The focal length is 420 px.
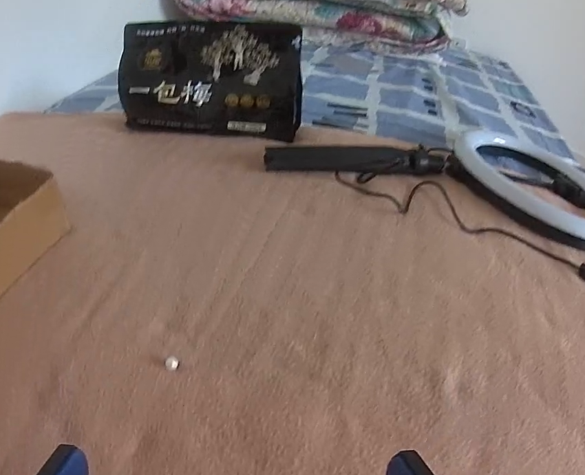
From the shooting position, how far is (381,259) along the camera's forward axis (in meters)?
0.361

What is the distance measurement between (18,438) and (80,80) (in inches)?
32.48

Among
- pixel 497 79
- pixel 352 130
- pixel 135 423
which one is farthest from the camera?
pixel 497 79

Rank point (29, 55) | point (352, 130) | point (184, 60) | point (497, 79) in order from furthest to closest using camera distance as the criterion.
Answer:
point (497, 79) → point (29, 55) → point (352, 130) → point (184, 60)

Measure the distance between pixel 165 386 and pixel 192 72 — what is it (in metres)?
0.403

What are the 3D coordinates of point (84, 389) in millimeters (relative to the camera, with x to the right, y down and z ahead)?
(-136, 96, 241)

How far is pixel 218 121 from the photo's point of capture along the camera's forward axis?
517 millimetres

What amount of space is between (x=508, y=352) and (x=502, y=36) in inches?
56.27

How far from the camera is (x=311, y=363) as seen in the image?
27.1 cm

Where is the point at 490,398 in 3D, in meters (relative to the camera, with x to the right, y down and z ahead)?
(0.141, 0.102, 0.256)

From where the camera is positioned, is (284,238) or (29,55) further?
(29,55)

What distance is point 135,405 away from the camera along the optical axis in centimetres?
23.5

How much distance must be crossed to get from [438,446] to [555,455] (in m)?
0.094

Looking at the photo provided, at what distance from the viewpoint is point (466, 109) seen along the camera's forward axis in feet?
2.428

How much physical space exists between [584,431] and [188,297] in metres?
0.320

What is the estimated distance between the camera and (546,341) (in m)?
0.299

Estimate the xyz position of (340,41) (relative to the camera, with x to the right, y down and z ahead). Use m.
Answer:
(0.138, -0.523, 1.034)

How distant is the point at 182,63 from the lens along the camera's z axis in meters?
0.502

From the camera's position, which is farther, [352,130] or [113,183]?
[352,130]

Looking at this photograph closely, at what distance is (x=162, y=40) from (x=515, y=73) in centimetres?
112.1

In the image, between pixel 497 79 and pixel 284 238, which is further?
pixel 497 79

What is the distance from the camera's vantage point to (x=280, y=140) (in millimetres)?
523

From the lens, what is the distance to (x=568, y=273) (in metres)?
0.374
